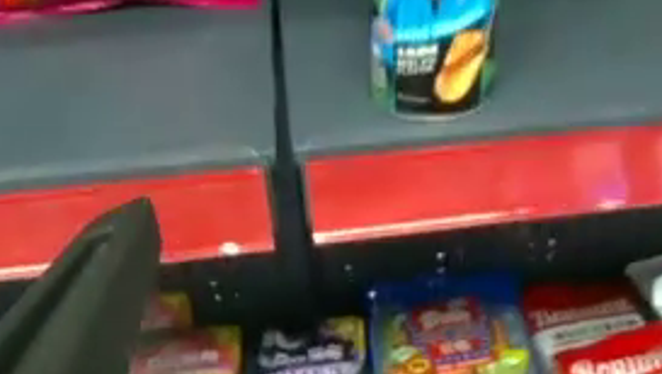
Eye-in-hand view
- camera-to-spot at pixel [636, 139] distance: 38 centimetres
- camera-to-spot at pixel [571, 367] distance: 71 centimetres
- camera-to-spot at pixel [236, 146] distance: 39 centimetres
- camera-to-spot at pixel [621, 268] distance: 86 centimetres
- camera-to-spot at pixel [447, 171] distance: 38 centimetres
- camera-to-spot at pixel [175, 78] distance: 45 centimetres
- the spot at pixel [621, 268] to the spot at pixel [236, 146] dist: 62 centimetres
